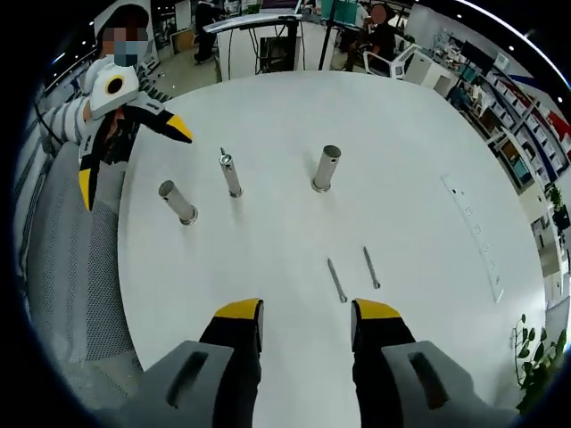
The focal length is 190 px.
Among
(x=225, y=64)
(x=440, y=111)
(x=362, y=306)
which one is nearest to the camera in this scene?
(x=362, y=306)

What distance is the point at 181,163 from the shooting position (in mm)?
243

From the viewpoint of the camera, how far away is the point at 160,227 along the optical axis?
0.20 meters

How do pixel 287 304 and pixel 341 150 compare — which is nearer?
pixel 287 304

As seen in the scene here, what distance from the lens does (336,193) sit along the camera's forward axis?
243mm

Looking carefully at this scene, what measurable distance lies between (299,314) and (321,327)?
28mm

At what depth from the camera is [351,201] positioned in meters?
0.24

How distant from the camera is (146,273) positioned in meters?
0.17

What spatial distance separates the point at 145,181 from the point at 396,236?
1.252ft

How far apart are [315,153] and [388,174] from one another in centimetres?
12.0

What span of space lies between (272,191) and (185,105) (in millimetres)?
324

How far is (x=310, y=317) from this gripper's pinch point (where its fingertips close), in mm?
65

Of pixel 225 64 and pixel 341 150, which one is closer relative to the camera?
pixel 341 150

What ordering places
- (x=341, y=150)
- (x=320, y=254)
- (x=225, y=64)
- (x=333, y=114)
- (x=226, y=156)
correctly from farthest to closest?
(x=225, y=64), (x=333, y=114), (x=341, y=150), (x=320, y=254), (x=226, y=156)

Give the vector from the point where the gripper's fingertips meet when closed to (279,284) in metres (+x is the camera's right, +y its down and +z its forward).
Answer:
(-0.024, 0.008, 0.061)

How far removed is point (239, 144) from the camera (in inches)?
10.45

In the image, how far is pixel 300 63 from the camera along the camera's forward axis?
4.749 feet

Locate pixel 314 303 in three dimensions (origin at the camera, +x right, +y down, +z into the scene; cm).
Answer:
(1.6, 9.0, 18.2)

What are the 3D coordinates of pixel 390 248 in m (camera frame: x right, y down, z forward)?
(0.115, 0.039, 0.216)

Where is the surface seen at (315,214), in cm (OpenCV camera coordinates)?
(2.0, -0.4, 22.6)

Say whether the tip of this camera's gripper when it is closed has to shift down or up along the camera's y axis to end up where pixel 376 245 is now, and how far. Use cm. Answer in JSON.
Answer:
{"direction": "up", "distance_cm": 2.7}

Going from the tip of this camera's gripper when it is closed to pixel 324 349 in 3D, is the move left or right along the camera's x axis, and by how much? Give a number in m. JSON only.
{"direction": "right", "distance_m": 0.022}

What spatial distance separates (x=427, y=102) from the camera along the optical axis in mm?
463

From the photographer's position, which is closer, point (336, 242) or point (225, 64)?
point (336, 242)

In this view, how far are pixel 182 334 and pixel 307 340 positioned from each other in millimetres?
137

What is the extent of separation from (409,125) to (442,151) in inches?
4.03

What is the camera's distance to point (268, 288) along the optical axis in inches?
7.25
